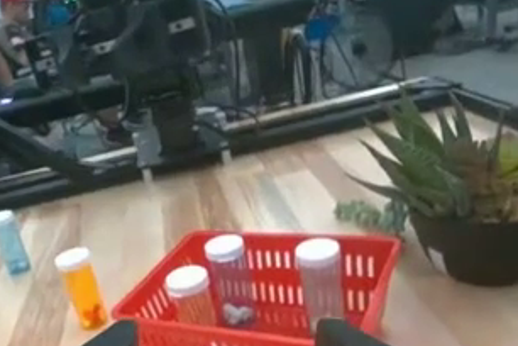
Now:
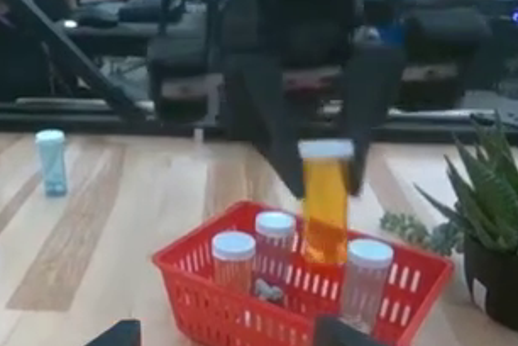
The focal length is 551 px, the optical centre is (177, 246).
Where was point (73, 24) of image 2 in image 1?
[8, 100]
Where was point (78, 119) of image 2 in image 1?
[29, 191]
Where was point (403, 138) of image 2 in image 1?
[343, 126]
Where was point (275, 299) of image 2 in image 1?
[245, 319]
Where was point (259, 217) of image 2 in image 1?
[207, 245]
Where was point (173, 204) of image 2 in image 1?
[134, 250]
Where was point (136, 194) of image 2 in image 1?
[97, 250]
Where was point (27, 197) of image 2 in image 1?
out of view
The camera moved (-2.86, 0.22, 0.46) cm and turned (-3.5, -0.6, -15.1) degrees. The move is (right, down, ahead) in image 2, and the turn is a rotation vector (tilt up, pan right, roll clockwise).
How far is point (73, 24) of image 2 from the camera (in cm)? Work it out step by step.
Match in image 1: (8, 100)
Lens distortion: small
With the camera's turn undone = (8, 100) rotated by (3.5, 0.6, 15.1) degrees = (60, 25)
Parallax in x = 60 - 73 = -13 px
Pixels from centre = 60 - 177 = -117 px
Depth = (focal length × move right - pixels from centre × move ahead) / parallax = (551 × (-2.86) - (-117) × 0.46) / (-13) = (-1575.86 - (-53.82)) / (-13) = -1522.04 / (-13) = 117.1 cm
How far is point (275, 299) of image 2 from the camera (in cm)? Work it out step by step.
Match in image 1: (245, 319)
Lens distortion: small
With the camera's turn undone = (245, 319) rotated by (3.5, 0.6, 15.1) degrees = (233, 301)
Parallax in x = 233 - 275 = -42 px
Pixels from centre = 233 - 177 = 56 px
Depth = (focal length × move right - pixels from centre × move ahead) / parallax = (551 × (-2.86) - 56 × 0.46) / (-42) = (-1575.86 - 25.76) / (-42) = -1601.62 / (-42) = 38.1 cm
